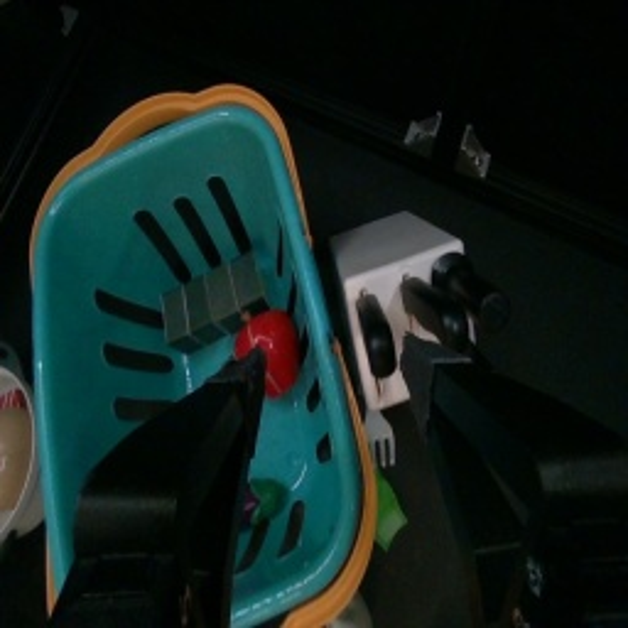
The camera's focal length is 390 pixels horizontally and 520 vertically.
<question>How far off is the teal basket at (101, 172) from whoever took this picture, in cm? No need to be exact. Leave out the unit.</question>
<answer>28</answer>
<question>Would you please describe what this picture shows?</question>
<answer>In a dimly lit view from above, black gripper fingers reach over a teal basket with orange trim holding a red item, a row of grayish blocks and a green and purple item, with a white block holding black-handled items, a fork and a bright green object beside it on a dark surface.</answer>
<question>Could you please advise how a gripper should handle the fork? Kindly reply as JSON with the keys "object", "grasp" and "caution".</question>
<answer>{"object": "fork", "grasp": "Close the gripper gently on the exposed part of the fork and lift slowly.", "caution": "Avoid bending the tines or knocking the white block beside it."}</answer>
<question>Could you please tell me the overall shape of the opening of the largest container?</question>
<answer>It is roughly rectangular with rounded corners.</answer>
